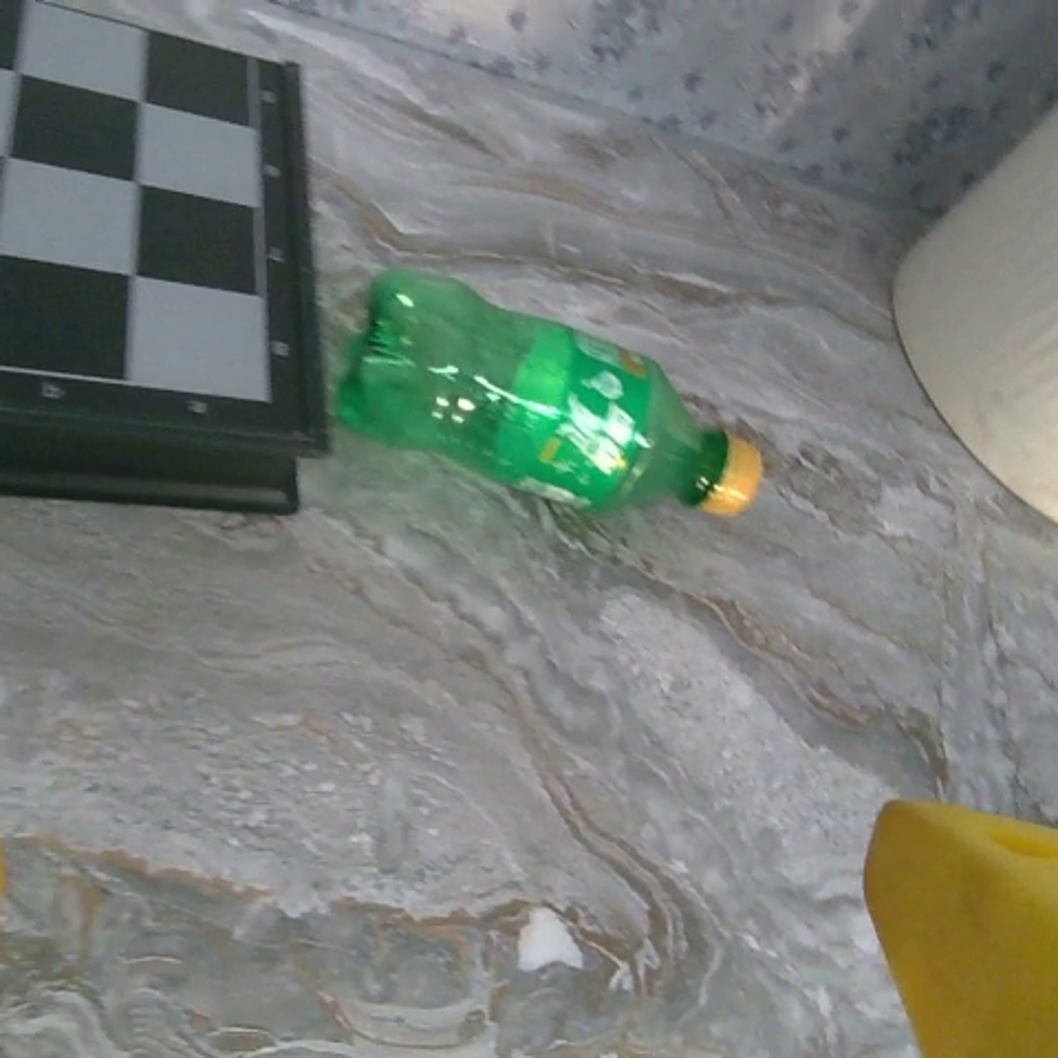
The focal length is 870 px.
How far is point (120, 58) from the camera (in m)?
0.30
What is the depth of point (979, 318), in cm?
44.2
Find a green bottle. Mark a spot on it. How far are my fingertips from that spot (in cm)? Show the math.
Where the fingertips would meet: pixel (428, 855), depth ≈ 9.3 cm
Green bottle: pixel (574, 419), depth ≈ 28.7 cm
Ahead = object depth − fingertip depth = 28.7 − 9.3 = 19.4 cm
Right of the fingertips ≈ 5.1 cm
Down from the fingertips ≈ -7.2 cm
Distance = √(ahead² + right² + down²) = √(19.4² + 5.1² + (-7.2)²) = 21.3 cm
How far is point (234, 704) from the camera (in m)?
0.26
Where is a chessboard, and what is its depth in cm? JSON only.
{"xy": [5, 232], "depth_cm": 25.5}
